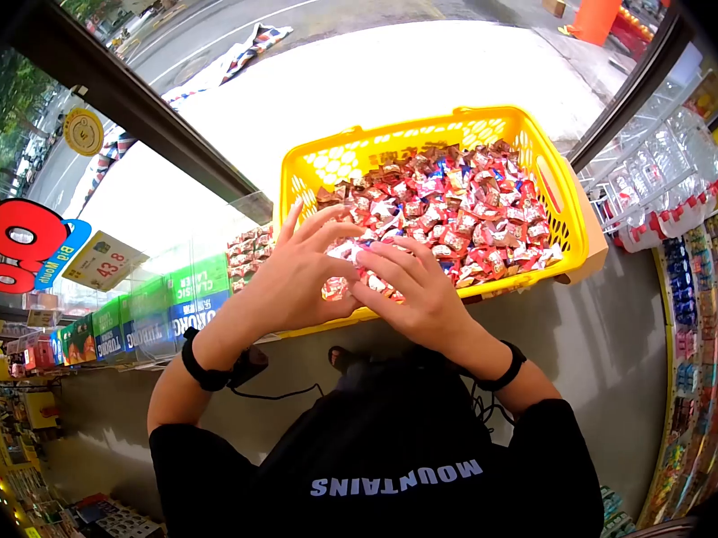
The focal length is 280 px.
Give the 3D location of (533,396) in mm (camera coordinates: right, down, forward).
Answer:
(254, 182, 308)

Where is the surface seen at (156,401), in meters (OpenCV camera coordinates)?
(-0.248, 0.159, 0.240)

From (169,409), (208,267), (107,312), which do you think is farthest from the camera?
(107,312)

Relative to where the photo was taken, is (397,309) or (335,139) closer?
(397,309)

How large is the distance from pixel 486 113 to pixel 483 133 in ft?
0.165

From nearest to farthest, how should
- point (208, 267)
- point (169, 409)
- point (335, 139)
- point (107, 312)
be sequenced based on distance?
point (169, 409)
point (335, 139)
point (208, 267)
point (107, 312)

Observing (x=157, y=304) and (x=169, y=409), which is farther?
(x=157, y=304)

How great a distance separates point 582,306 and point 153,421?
226.1 cm

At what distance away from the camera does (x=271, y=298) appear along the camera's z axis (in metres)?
0.243

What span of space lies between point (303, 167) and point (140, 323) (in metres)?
0.806

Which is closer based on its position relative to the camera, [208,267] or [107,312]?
[208,267]

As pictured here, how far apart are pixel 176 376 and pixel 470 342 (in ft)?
1.113

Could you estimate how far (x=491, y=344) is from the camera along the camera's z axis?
304 mm

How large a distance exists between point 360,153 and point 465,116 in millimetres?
203

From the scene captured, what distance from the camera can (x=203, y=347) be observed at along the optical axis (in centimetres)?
24.0

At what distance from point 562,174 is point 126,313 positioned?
131.8 centimetres

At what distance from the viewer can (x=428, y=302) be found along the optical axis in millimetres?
260

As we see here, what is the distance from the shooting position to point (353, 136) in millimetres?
426

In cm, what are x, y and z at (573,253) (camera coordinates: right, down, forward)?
(34.3, -2.8, 34.1)

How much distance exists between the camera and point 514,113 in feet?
1.258

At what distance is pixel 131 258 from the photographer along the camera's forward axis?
2.030ft

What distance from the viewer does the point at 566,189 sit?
1.114 feet

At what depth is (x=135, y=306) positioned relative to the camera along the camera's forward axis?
73.6 cm
